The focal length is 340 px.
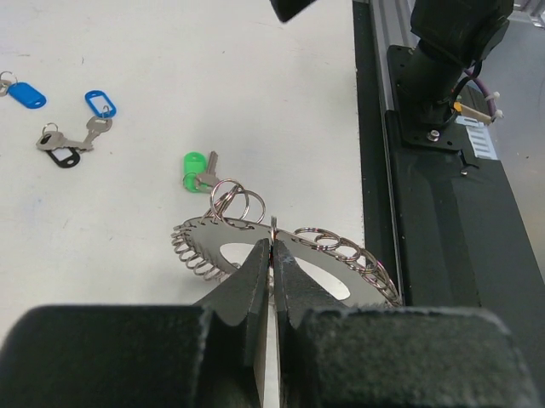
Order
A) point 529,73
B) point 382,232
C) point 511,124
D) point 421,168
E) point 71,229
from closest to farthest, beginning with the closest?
point 71,229
point 382,232
point 421,168
point 511,124
point 529,73

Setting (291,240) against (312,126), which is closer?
(291,240)

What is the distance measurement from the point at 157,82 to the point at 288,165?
19.3cm

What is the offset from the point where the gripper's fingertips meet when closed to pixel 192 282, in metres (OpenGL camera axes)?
(-0.065, -0.043, -0.125)

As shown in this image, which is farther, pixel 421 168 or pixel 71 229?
pixel 421 168

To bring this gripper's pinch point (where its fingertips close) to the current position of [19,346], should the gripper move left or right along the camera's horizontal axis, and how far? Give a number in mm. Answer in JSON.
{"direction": "left", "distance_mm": 23}

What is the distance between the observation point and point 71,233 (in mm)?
285

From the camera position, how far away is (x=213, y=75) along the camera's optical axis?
41.7 centimetres

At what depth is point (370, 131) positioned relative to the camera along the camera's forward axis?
40.5 centimetres

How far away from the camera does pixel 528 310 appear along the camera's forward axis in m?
0.288

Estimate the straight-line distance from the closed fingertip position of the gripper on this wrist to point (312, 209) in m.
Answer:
0.182

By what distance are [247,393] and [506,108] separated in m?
0.521

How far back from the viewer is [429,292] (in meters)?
0.289

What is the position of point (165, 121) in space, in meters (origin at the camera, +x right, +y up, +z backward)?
(-0.120, 0.096, -0.367)

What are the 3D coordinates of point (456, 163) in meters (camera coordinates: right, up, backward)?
(0.207, 0.052, -0.376)

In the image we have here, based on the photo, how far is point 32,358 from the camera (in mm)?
31

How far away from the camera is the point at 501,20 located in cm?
31.1

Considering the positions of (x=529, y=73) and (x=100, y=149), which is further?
(x=529, y=73)

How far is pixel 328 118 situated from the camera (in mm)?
399

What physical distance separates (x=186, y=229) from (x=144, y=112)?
0.228 metres

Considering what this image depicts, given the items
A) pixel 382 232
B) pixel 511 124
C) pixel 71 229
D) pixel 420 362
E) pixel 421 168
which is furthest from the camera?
pixel 511 124

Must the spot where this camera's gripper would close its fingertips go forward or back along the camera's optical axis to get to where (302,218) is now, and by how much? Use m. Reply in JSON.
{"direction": "forward", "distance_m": 0.171}

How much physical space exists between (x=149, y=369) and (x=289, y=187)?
12.22 inches

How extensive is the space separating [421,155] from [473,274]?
0.145 metres

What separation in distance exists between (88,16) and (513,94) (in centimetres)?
60.0

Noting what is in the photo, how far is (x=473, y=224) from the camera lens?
332mm

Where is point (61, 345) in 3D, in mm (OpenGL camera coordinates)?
(-20, -13, -32)
